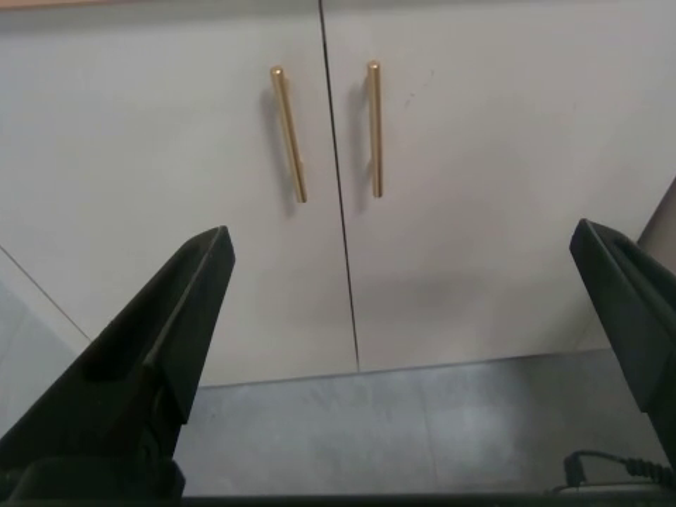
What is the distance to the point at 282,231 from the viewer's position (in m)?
0.511

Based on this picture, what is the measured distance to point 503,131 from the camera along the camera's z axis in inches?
16.88

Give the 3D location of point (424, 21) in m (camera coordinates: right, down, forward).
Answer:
(0.066, -0.176, 0.345)

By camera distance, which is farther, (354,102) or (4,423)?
(4,423)

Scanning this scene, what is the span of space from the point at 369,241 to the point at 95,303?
35.4 centimetres

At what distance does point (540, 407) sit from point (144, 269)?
743 millimetres

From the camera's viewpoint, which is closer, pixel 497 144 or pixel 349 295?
pixel 497 144

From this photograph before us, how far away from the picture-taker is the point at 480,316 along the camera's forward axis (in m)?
0.689

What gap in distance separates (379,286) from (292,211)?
7.02 inches

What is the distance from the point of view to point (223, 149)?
425 mm

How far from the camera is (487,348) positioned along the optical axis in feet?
2.541

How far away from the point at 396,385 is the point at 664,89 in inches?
26.81

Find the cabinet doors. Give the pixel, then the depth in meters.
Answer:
(342, 168), 0.448 meters

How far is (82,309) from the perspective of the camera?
23.64 inches

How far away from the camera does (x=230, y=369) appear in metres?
0.752

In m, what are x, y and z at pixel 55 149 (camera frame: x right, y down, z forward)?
(-0.246, -0.090, 0.418)

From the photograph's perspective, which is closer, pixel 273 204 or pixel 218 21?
pixel 218 21

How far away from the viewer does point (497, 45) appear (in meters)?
0.363
